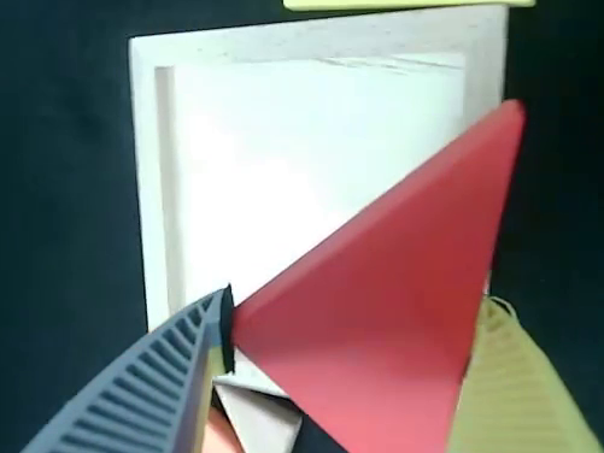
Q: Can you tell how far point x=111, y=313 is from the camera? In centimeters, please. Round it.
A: 22
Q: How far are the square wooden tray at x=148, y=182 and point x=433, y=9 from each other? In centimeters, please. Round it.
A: 11
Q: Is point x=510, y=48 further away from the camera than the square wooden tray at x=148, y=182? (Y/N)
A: N.
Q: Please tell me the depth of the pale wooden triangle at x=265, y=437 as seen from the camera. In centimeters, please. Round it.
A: 19
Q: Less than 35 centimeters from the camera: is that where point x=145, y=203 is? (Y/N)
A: Y.
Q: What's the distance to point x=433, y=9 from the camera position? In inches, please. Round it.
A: 6
